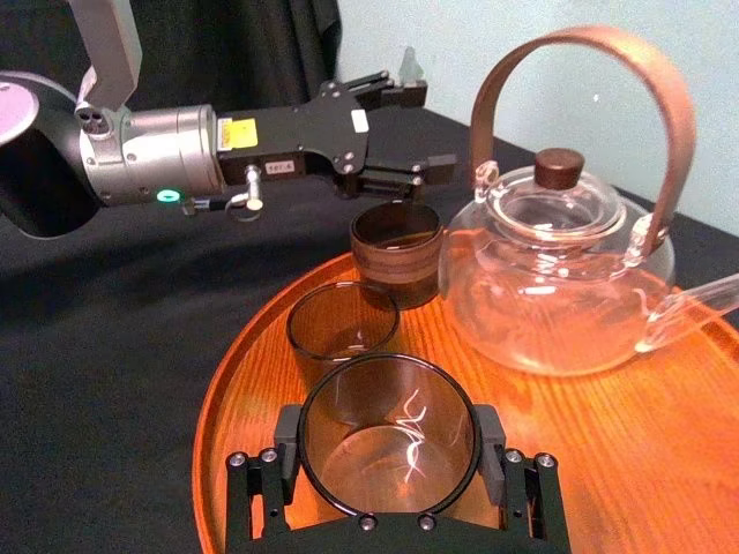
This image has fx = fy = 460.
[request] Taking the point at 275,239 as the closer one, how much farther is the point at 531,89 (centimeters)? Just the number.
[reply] 7.7
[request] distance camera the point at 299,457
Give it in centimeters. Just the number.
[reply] 16.3
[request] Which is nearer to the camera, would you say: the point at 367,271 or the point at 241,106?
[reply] point at 367,271
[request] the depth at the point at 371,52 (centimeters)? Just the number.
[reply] 82.2
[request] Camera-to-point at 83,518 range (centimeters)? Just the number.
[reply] 25.1
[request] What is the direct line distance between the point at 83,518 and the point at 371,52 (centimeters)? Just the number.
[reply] 81.0
